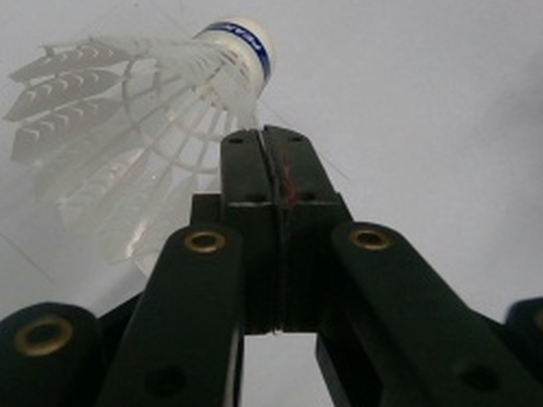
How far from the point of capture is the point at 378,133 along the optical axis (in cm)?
23.6

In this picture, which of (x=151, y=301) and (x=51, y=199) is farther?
(x=51, y=199)

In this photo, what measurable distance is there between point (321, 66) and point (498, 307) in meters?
0.143

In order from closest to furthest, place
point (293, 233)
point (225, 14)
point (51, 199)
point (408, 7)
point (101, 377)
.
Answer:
point (101, 377)
point (293, 233)
point (51, 199)
point (225, 14)
point (408, 7)

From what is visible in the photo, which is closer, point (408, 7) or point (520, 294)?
point (520, 294)

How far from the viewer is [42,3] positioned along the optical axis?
0.651 ft

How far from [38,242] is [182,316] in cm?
13.4

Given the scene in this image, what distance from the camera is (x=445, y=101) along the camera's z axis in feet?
0.839

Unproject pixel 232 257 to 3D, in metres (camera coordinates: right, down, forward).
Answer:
(-0.006, 0.009, 0.075)

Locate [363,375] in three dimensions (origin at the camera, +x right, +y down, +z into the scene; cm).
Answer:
(1.4, 2.7, 7.6)

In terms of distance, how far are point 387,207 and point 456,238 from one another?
0.038m

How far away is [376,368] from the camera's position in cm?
6.5

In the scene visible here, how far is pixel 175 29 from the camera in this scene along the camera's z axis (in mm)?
216

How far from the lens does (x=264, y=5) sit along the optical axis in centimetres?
23.6

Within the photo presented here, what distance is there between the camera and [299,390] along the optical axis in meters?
0.189

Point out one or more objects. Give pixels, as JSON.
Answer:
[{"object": "shuttlecock", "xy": [145, 101]}]

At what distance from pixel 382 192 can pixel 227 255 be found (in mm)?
163

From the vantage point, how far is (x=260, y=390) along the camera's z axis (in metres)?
0.184
